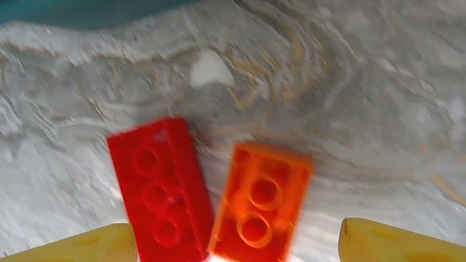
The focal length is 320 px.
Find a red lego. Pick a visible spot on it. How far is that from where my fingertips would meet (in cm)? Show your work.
Where the fingertips would meet: pixel (237, 236), depth ≈ 9.3 cm
Red lego: pixel (169, 209), depth ≈ 13.7 cm
Forward = object depth - fingertip depth = 13.7 - 9.3 = 4.4 cm
Right of the fingertips ≈ -2.9 cm
Down from the fingertips ≈ 0.5 cm
Distance = √(forward² + right² + down²) = √(4.4² + (-2.9)² + 0.5²) = 5.3 cm
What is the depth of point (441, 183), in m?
0.125
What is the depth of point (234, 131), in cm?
14.9
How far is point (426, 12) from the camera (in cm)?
12.4
